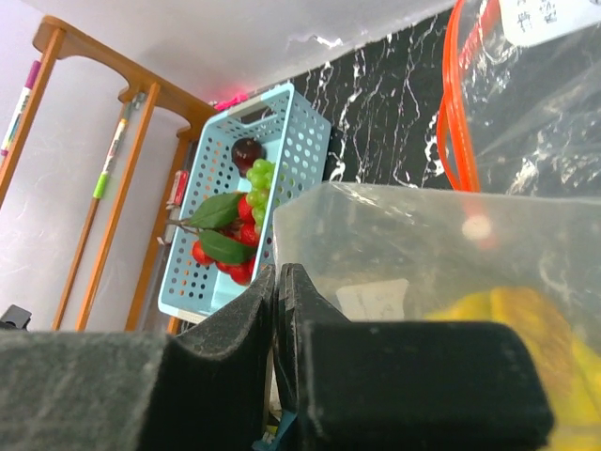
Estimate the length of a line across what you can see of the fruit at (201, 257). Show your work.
Physical size ≈ 3.2 cm
Edge pixels: (193, 245), (207, 264)
Size in the image = √((207 - 193)² + (264 - 245)²) = 24 px
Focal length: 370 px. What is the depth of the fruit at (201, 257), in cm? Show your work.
Distance = focal length × physical size / size in the image = 370 × 3.2 / 24 = 49.3 cm
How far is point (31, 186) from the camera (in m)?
0.609
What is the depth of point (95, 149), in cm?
66.9
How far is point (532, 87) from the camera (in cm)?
21.1
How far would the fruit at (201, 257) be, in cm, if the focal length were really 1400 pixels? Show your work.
Distance = focal length × physical size / size in the image = 1400 × 3.2 / 24 = 186.7 cm
